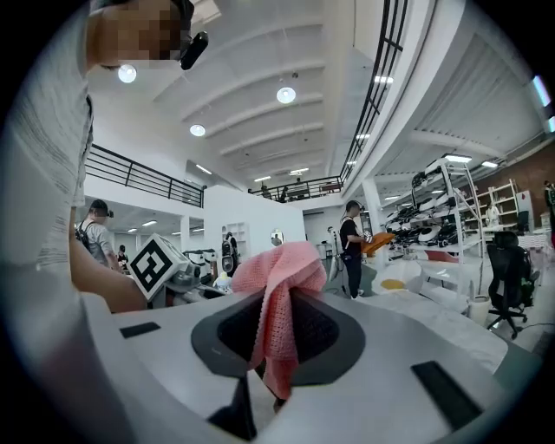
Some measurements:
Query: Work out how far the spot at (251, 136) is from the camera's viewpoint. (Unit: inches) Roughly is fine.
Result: About 221 in from the camera.
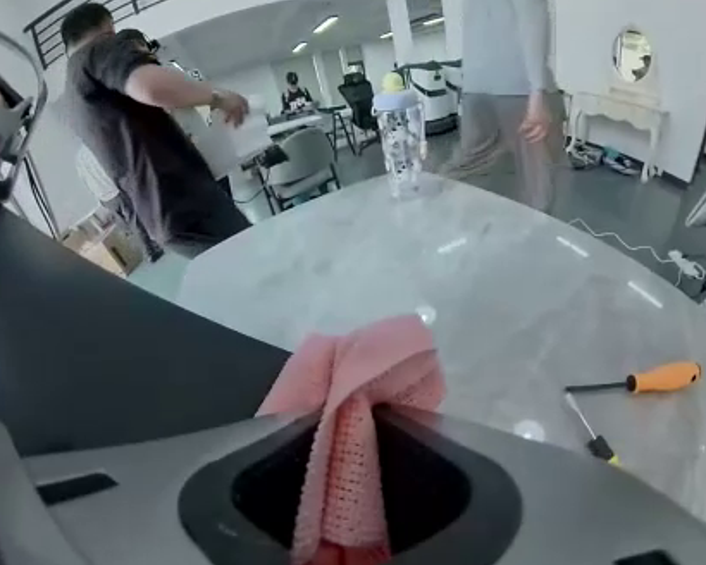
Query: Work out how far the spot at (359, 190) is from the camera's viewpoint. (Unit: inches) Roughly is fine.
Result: About 25 in from the camera.
